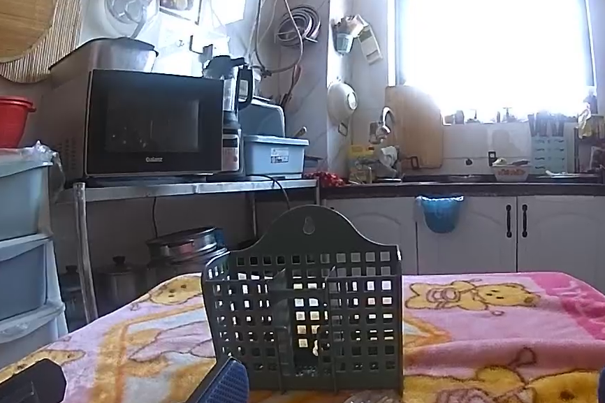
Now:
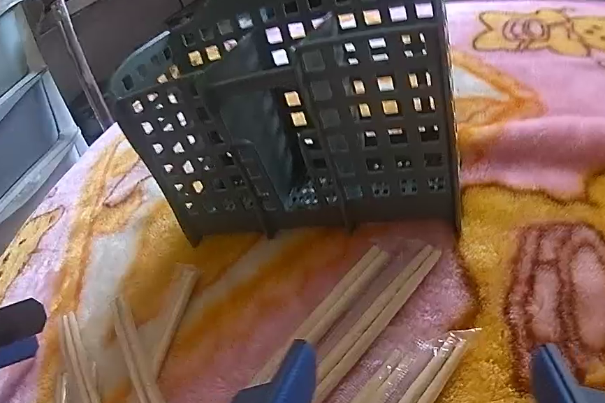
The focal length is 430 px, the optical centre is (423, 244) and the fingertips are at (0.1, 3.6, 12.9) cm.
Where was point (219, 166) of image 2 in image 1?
[261, 340]
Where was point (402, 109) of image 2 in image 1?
[376, 320]
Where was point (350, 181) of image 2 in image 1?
[340, 360]
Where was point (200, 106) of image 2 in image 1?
[262, 299]
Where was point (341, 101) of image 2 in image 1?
[343, 312]
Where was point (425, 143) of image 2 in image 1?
[386, 340]
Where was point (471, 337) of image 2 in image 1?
out of view
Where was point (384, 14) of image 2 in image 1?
[363, 272]
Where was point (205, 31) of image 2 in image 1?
[252, 260]
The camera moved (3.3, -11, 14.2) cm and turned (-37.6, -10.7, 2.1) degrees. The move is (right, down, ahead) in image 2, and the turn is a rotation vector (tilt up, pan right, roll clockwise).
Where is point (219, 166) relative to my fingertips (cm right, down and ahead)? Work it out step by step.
In image 1: (261, 340)
Lens distortion: large, but it mostly cancels out here
Without the rotation = (261, 340) rotated by (37.6, 10.7, -2.1) degrees = (340, 50)
Disparity in x = 340 - 219 = 121 px
Pixels from centre = 340 - 423 = -83 px
Depth = (focal length * move right - pixels from centre * move ahead) / disparity = (430 * 3.3 - (-83) * 14.2) / 121 = (1419 - (-1178.6)) / 121 = 2597.6 / 121 = 21.5 cm
Right of the camera ~ -11.3 cm
Down from the camera ~ -4.3 cm
Offset = (right, down, depth) - fingertips = (-11.3, -4.3, 21.5) - (0.1, 3.6, 12.9) = (-11.4, -7.9, 8.6) cm
If I closed now, would that point be between the fingertips? no
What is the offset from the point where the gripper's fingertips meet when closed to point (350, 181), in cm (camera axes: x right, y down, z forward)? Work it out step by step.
In image 1: (340, 360)
Lens distortion: too large to triangulate
Depth by eye ~ 21.2 cm
Right of the camera = (x - centre x) * depth / focal length = (350 - 423) * 21.2 / 430 = -3.6 cm
Down from the camera = (y - centre y) * depth / focal length = (181 - 244) * 21.2 / 430 = -3.1 cm
Offset = (right, down, depth) - fingertips = (-3.6, -3.1, 21.2) - (0.1, 3.6, 12.9) = (-3.7, -6.7, 8.3) cm
If I closed now, would that point be between the fingertips? no
